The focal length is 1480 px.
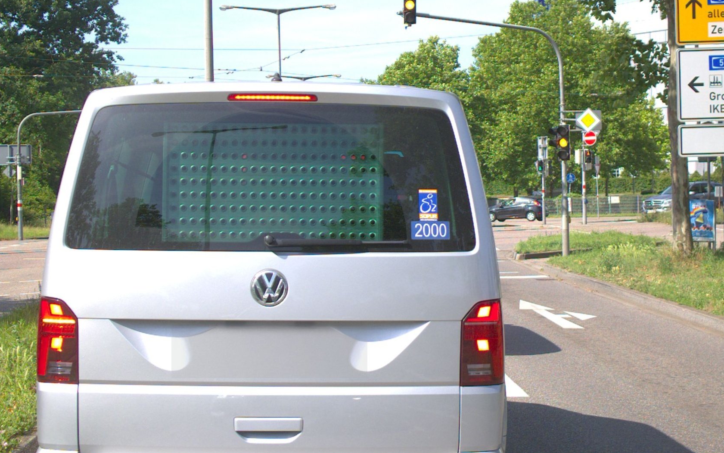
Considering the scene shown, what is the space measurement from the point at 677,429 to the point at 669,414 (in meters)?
0.63

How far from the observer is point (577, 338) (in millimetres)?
16054

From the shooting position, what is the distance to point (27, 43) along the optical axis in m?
76.4

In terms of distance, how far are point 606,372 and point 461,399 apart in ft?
25.8

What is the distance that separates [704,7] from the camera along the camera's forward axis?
23296 mm

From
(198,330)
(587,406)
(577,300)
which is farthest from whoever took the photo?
(577,300)

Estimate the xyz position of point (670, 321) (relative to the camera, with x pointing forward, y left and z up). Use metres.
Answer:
(18.66, -3.90, -1.19)

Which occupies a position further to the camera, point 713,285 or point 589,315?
point 713,285

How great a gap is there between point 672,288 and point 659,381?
384 inches

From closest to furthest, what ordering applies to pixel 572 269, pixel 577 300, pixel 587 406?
1. pixel 587 406
2. pixel 577 300
3. pixel 572 269

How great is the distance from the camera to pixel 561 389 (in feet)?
38.7

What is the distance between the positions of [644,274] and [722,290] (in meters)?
3.83

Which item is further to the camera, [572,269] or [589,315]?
[572,269]

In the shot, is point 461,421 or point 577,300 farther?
point 577,300

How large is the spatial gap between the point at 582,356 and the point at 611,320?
15.0 ft

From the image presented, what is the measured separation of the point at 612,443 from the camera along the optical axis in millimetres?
9264

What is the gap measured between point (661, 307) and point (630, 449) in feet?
38.3

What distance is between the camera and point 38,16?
7731cm

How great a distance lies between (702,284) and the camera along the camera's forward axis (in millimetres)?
21612

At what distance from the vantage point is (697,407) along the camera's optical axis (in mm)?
10847

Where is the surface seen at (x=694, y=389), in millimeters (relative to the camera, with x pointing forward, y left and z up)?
(11832, -2666, -1299)

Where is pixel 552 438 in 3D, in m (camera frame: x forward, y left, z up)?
(9.31, -1.20, -1.33)

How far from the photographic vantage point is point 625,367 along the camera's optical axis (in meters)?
13.4
